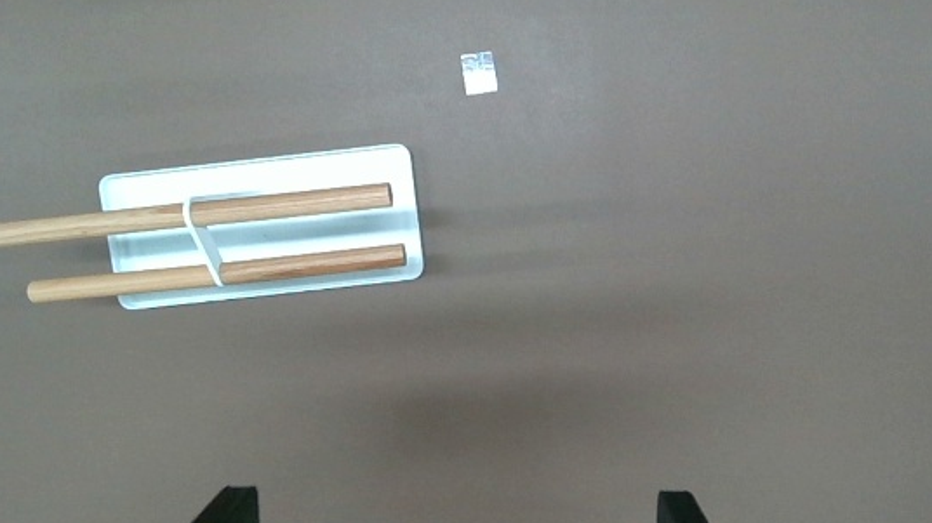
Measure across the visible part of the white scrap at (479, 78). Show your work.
Actual span ≈ 3.3 cm
Edge pixels: (476, 52), (482, 95)
Span in pixels = √((482 − 476)² + (95 − 52)²) = 43 px
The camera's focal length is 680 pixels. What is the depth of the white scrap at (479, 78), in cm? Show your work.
Depth = focal length × actual span ÷ span in pixels = 680 × 3.3 ÷ 43 = 52.2 cm
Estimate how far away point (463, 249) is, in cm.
53.5
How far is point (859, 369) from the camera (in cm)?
55.4
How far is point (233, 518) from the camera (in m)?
0.137
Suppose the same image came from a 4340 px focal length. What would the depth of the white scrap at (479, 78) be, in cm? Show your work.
Depth = focal length × actual span ÷ span in pixels = 4340 × 3.3 ÷ 43 = 333.1 cm
